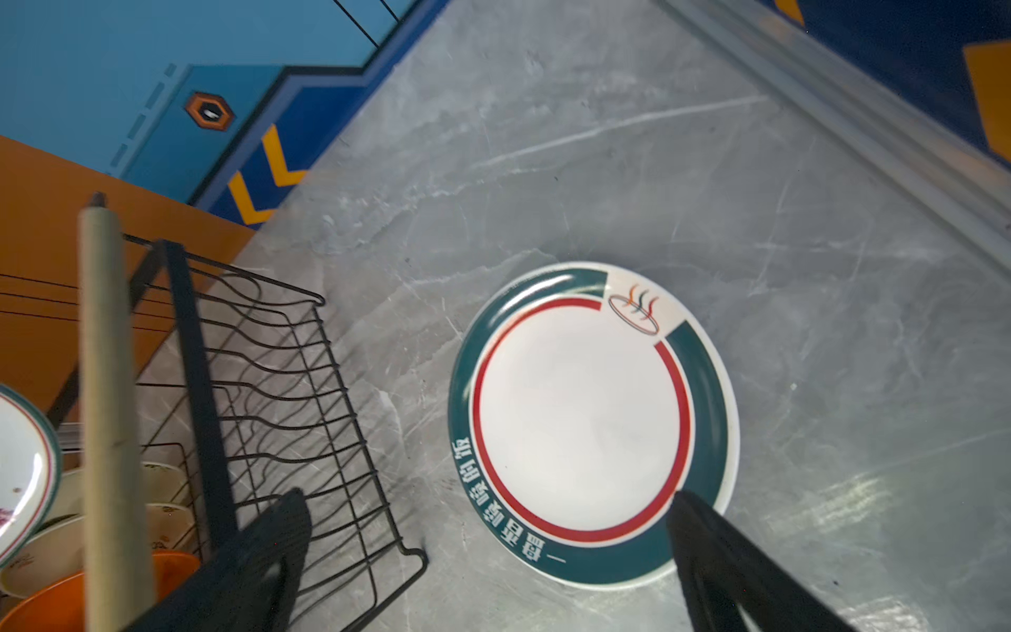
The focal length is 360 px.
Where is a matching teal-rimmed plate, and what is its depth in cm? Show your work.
Position in the image: (595, 406)
Edges: (494, 535), (687, 311)
Size in pixels = √((687 − 494)² + (535 − 311)²) = 296 px
Physical size ≈ 17.5 cm
Distance = focal length × physical size ÷ size in pixels = 360 × 17.5 ÷ 296 = 21.3 cm
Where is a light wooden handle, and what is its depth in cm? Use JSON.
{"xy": [117, 549], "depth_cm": 14.5}
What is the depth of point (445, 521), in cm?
28.8
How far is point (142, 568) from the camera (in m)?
0.145
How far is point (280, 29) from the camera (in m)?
0.388
